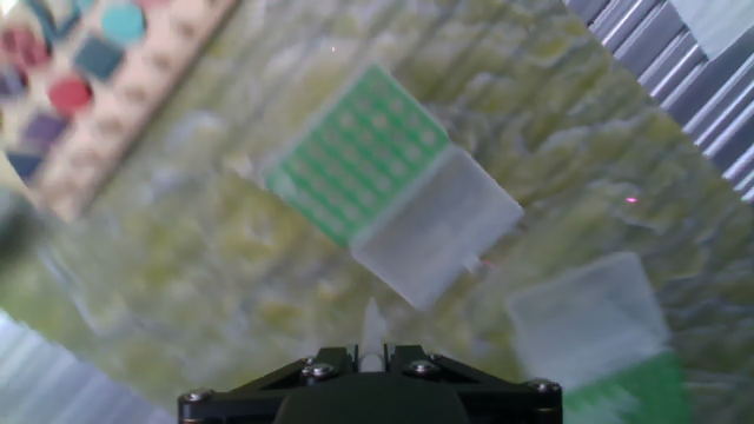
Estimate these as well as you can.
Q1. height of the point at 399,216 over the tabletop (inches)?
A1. 5.0 inches

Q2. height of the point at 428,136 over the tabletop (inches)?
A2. 5.3 inches

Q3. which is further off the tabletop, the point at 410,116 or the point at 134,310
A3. the point at 410,116

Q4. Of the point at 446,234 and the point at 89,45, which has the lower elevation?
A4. the point at 89,45

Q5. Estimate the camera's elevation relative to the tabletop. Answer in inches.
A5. 20.9 inches

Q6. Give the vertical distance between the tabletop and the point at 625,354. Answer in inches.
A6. 4.6 inches

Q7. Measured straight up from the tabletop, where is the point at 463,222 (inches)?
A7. 4.4 inches

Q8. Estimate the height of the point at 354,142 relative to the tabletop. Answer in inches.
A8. 5.2 inches

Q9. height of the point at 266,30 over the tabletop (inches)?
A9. 0.0 inches

